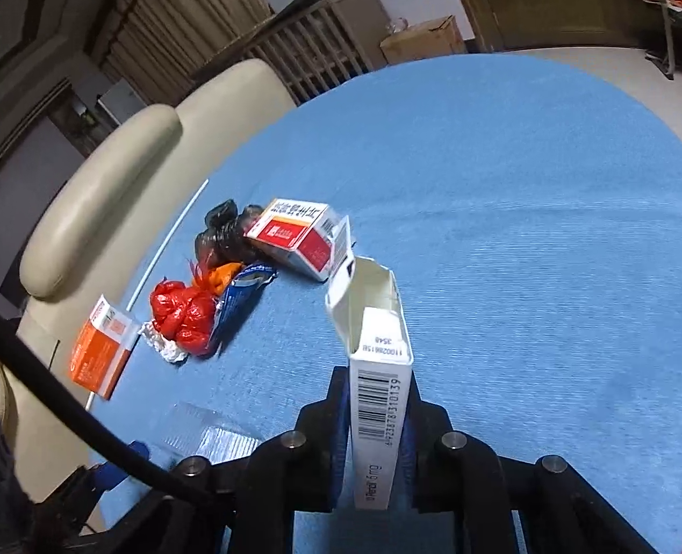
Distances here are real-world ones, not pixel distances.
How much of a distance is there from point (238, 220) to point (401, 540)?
0.292 metres

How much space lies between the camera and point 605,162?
0.623 feet

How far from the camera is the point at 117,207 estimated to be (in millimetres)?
589

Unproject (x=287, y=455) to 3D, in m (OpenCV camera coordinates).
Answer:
(-0.014, 0.043, 0.072)

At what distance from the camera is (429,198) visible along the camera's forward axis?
10.56 inches

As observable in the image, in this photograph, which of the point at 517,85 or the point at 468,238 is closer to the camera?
the point at 468,238

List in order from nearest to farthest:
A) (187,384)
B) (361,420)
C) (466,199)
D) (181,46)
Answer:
1. (361,420)
2. (466,199)
3. (187,384)
4. (181,46)

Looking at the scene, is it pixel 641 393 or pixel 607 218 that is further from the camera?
pixel 607 218

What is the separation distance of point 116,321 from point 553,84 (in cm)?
64.5

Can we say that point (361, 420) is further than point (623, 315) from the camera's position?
No

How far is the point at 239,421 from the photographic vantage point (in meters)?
0.232

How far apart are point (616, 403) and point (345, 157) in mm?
372

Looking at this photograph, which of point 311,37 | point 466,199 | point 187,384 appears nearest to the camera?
point 466,199

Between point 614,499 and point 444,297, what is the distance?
0.159 metres

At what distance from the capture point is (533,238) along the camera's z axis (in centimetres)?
19.2

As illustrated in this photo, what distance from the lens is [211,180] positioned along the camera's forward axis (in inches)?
25.78

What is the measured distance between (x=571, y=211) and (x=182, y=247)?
1.765 ft

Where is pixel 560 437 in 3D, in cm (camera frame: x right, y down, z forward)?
(10.4, 7.7, 11.9)

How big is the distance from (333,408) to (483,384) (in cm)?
10.4

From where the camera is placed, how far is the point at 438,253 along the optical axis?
8.96 inches

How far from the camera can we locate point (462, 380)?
16.6 cm

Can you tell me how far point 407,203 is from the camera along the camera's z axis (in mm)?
277

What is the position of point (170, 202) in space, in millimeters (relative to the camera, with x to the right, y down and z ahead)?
(-398, -174, 682)
